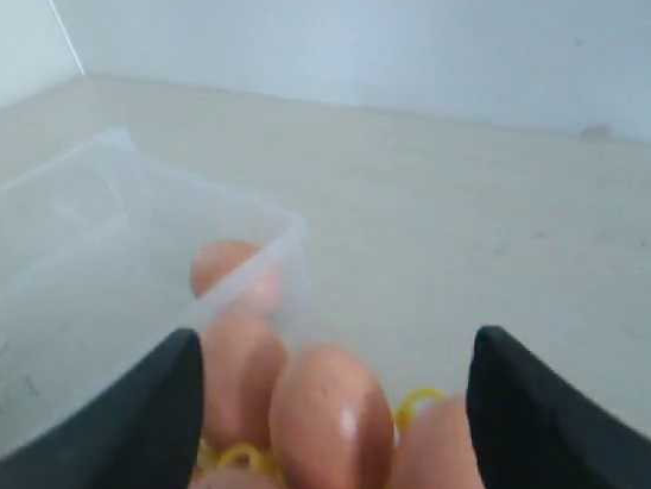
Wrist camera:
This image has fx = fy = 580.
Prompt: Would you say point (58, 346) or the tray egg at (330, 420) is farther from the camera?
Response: point (58, 346)

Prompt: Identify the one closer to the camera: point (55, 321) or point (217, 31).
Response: point (55, 321)

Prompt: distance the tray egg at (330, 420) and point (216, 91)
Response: 0.578 metres

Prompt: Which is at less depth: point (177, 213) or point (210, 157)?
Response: point (177, 213)

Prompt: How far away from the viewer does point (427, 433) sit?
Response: 0.178 metres

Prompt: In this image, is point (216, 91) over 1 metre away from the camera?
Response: no

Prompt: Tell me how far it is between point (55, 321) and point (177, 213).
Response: 0.108 metres

